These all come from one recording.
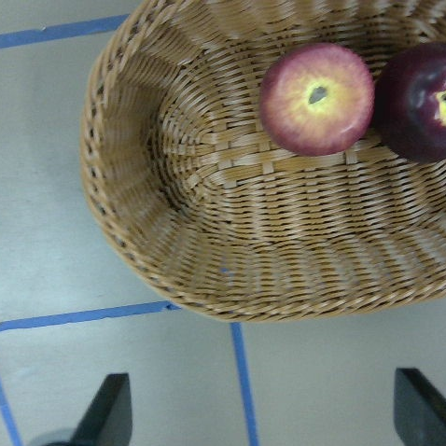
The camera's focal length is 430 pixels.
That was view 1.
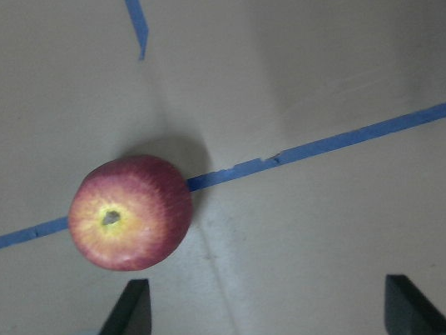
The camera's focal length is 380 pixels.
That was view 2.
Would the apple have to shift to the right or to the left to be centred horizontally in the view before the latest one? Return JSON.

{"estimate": "left"}

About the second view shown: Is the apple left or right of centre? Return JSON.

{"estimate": "left"}

